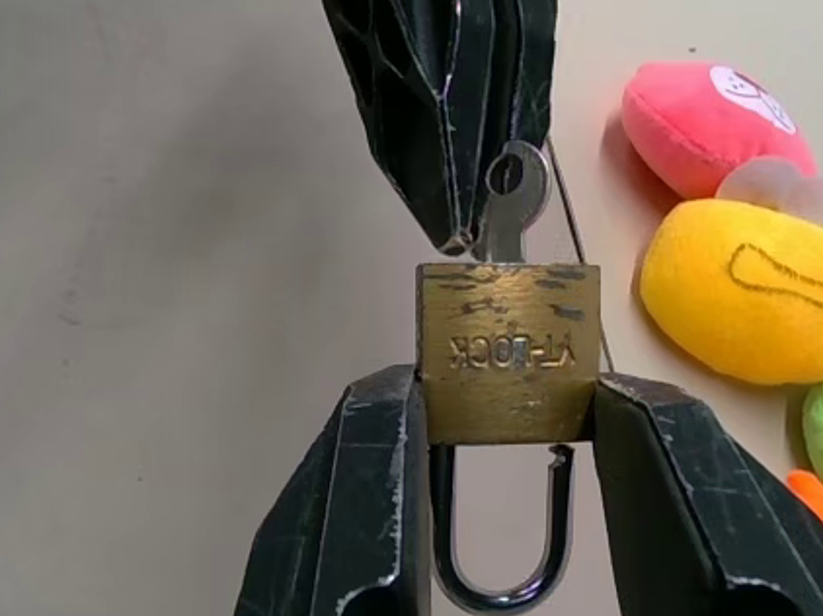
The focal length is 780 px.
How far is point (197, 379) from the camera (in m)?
0.20
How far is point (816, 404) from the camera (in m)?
0.31
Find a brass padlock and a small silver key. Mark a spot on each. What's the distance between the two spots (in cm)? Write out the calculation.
Brass padlock: pixel (509, 336), depth ~ 11.0 cm
Small silver key: pixel (519, 176), depth ~ 11.8 cm
Gap in the image plane ~ 2.5 cm
Depth gap = 11.8 - 11.0 = 0.8 cm
Straight-line distance = sqrt(gap in the image plane**2 + depth gap**2) = sqrt(2.5**2 + 0.8**2) = 2.6 cm
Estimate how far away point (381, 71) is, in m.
0.12
